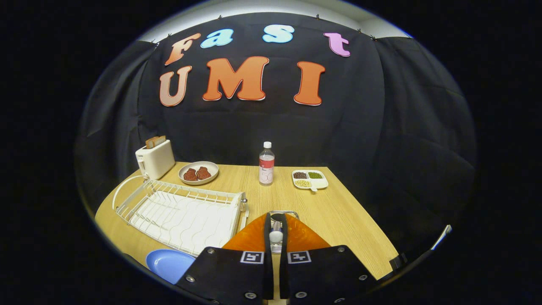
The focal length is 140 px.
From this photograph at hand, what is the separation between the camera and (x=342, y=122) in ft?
2.344

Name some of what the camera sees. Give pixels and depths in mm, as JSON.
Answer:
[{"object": "basket", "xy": [189, 219], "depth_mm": 311}]

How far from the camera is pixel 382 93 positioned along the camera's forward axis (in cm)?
56.6

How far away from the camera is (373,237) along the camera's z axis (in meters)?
0.256

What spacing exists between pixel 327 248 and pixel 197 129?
832mm

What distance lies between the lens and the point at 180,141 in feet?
2.363

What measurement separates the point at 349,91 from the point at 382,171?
58.7 cm

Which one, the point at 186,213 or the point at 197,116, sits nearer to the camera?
the point at 186,213

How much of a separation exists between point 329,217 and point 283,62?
2.694 ft

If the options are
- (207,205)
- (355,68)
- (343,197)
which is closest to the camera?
(207,205)

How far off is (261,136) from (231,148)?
19.2 cm

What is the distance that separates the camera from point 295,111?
683 millimetres

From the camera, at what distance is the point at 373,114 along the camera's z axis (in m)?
0.627

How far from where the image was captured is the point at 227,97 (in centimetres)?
63.3

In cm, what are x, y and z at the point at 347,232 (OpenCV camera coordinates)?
(20.4, 24.0, 29.9)

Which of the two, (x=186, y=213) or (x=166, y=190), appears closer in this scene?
(x=186, y=213)

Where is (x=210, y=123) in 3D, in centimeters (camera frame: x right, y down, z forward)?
(-35.6, -21.8, 68.9)

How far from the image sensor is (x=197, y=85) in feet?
1.919
